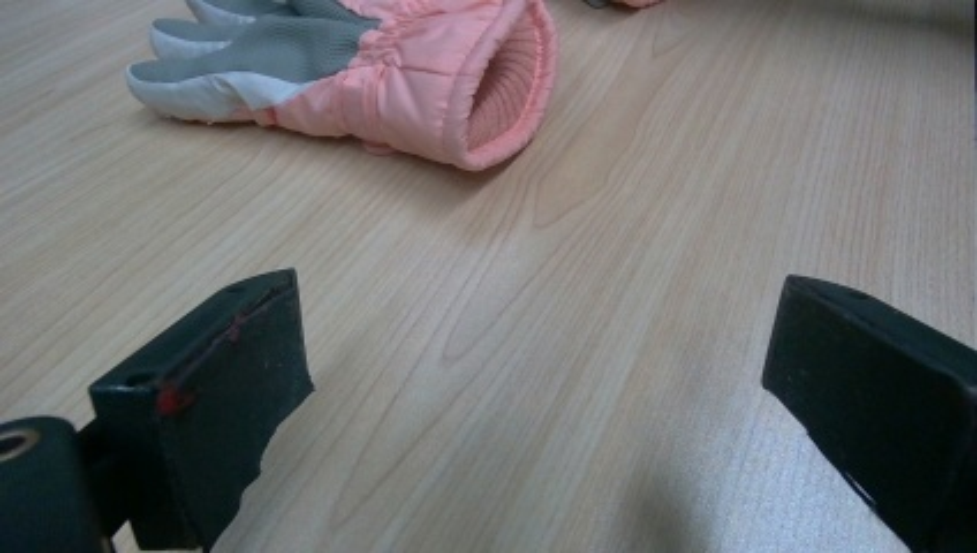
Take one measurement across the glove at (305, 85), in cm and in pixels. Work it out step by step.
True size ≈ 19.1 cm
Endpoints: (130, 85), (551, 85)
Size in pixels = 551 - 130 = 421 px
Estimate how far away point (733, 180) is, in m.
0.183
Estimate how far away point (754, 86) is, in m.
0.220
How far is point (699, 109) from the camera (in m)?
0.213
